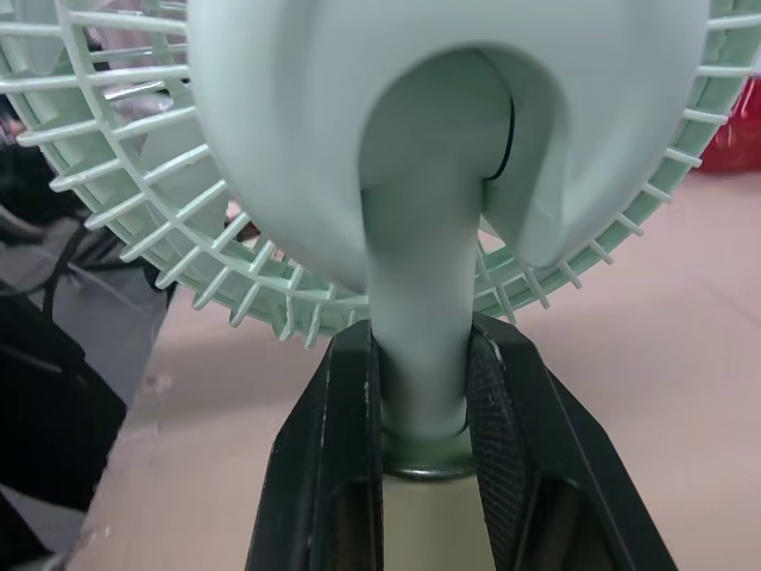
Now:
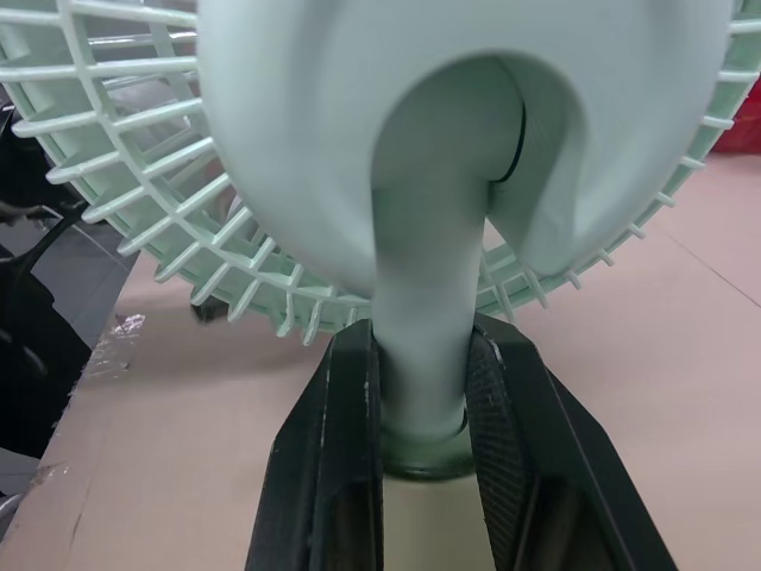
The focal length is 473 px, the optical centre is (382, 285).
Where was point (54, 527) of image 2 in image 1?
out of view
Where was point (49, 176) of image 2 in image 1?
moved
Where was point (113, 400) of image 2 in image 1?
[147, 461]
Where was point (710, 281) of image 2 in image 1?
[717, 307]
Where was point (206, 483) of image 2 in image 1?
[235, 539]
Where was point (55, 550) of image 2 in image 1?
out of view
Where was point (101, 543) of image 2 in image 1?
out of view
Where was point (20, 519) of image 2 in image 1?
out of view
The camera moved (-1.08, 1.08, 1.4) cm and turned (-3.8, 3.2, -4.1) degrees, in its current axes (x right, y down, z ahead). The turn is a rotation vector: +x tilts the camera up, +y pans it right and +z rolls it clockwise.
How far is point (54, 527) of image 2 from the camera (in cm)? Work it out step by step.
Match in image 1: out of view, so can't triangulate
Depth by eye: about 19.1 cm
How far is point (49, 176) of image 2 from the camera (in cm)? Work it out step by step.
Match in image 1: it moved, so can't triangulate
Depth by eye: about 7.5 cm
